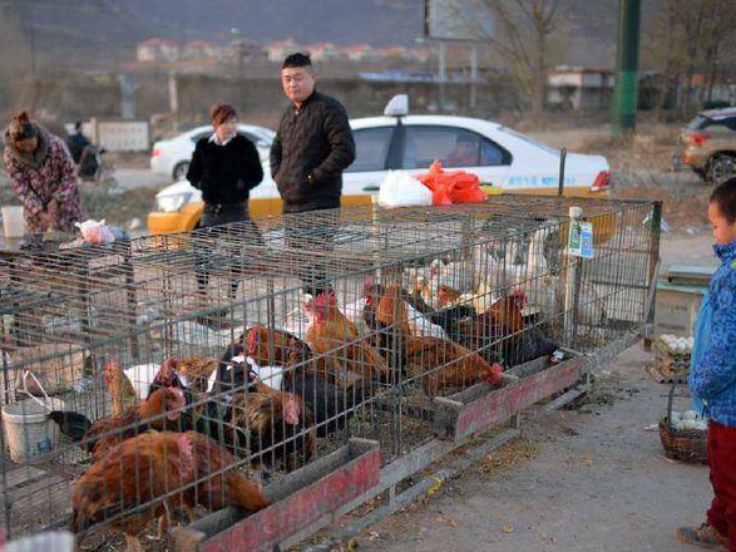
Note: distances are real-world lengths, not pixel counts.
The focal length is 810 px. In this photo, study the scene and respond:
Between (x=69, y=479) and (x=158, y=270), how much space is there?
39.1 inches

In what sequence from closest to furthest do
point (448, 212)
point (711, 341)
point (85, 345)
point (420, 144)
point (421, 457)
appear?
point (85, 345)
point (711, 341)
point (421, 457)
point (448, 212)
point (420, 144)

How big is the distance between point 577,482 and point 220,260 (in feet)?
7.03

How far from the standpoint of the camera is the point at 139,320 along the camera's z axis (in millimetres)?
3141

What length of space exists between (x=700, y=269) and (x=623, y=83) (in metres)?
16.6

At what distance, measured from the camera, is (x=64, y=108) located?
3814cm

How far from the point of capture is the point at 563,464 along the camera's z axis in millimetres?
4371

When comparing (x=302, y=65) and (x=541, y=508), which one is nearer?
(x=541, y=508)

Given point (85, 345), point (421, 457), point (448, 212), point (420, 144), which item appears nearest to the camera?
point (85, 345)

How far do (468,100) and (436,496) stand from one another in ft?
121

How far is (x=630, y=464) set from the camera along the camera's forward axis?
439 centimetres

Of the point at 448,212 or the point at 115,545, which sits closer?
the point at 115,545

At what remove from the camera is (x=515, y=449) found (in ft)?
14.9

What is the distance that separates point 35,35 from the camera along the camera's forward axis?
72602 millimetres

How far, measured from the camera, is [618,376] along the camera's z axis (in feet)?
19.2

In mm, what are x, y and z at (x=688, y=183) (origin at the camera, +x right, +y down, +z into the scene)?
(6743, -1937, 16875)

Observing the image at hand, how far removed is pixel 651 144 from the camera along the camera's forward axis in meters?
21.7

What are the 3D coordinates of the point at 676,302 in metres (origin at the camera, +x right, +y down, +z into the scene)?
(2.34, 0.20, 6.11)

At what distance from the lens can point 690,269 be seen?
653cm

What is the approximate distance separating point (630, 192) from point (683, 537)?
426 inches

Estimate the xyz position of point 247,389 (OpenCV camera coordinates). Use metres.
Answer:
(-0.46, 0.43, 3.06)

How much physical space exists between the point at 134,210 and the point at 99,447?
1108cm

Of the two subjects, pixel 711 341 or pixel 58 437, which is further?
pixel 58 437
